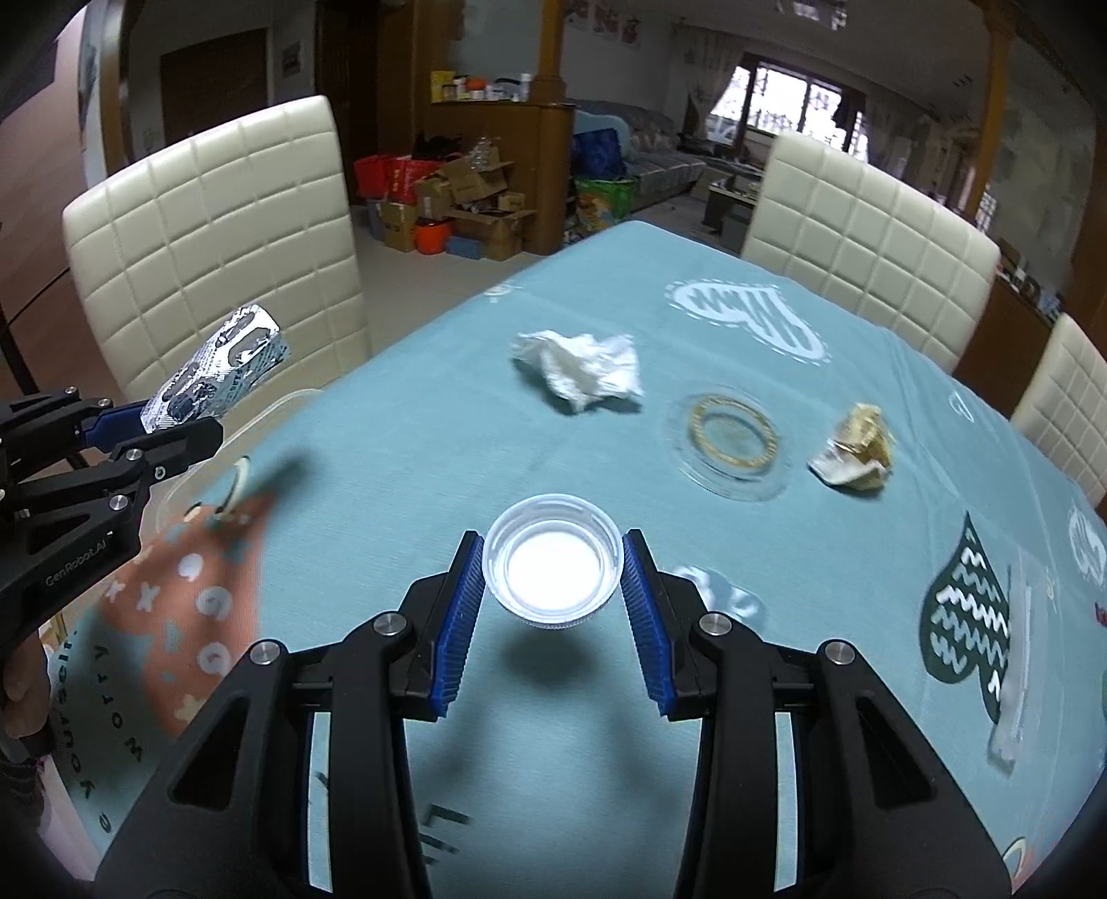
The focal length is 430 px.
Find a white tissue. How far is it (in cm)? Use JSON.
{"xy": [586, 369], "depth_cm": 24.1}
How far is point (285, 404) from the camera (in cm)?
44.9
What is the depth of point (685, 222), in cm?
293.8
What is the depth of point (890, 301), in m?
0.46
